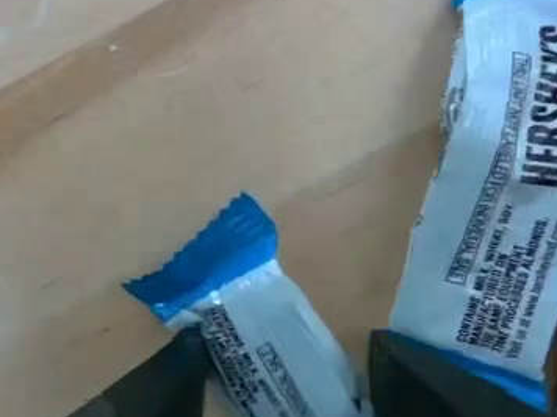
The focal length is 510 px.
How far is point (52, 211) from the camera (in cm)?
10.4
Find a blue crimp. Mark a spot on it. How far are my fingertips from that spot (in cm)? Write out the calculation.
Where the fingertips would meet: at (289, 350), depth ≈ 11.0 cm
Blue crimp: at (232, 247), depth ≈ 9.6 cm
Forward = object depth − fingertip depth = 9.6 − 11.0 = -1.4 cm
Right of the fingertips ≈ -1.2 cm
Down from the fingertips ≈ -2.2 cm
Total distance = √(forward² + right² + down²) = √((-1.4)² + (-1.2)² + (-2.2)²) = 2.9 cm
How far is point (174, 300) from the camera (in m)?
0.098
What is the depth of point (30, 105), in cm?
10.0
